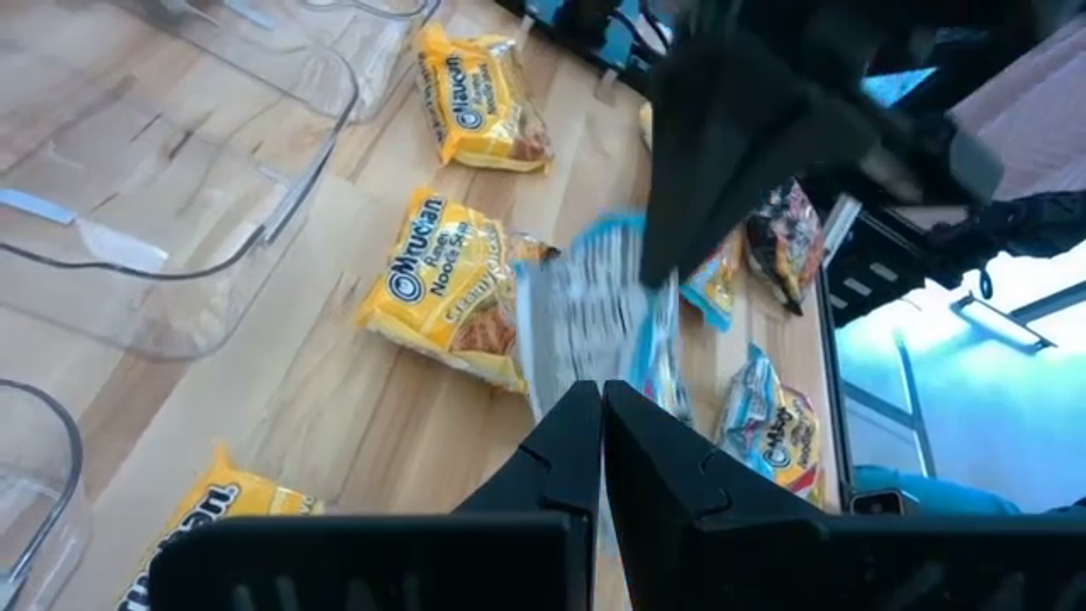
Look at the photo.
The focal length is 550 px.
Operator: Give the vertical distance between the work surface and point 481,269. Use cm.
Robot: 4.5 cm
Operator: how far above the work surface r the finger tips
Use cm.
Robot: 23.3 cm
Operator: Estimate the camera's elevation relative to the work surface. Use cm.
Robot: 32.0 cm
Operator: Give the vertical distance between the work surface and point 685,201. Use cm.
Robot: 22.3 cm
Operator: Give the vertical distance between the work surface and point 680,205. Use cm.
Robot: 22.1 cm
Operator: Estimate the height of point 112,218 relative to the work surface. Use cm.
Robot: 0.0 cm
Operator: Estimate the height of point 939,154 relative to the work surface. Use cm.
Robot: 26.6 cm
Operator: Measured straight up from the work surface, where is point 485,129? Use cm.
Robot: 3.6 cm
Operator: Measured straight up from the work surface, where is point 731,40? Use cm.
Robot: 26.0 cm
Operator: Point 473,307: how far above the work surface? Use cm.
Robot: 4.2 cm
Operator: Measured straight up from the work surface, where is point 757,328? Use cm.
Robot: 0.0 cm
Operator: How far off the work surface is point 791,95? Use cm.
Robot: 25.7 cm
